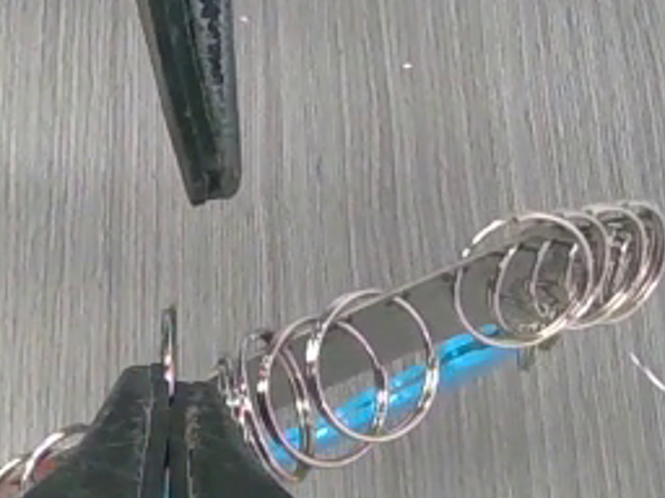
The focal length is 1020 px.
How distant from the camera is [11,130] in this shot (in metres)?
0.41

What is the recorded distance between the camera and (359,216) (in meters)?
0.42

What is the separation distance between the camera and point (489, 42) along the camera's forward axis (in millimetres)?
453

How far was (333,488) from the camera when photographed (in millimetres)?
376

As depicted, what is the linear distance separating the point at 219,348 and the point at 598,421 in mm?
146

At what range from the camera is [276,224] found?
41.0 centimetres

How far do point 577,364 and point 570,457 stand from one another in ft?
0.12

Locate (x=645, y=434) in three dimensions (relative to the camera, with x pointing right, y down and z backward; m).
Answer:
(0.116, 0.070, -0.400)

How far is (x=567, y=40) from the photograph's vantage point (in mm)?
458

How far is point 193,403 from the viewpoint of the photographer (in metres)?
0.13

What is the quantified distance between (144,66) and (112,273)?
9.4cm

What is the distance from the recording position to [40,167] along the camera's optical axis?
0.41 m

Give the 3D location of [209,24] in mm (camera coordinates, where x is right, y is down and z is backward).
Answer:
(-16, -28, -126)

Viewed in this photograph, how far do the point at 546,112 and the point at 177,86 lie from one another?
1.097 ft

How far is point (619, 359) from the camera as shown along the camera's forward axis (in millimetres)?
409

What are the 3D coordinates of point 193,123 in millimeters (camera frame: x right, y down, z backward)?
(-18, -16, -132)
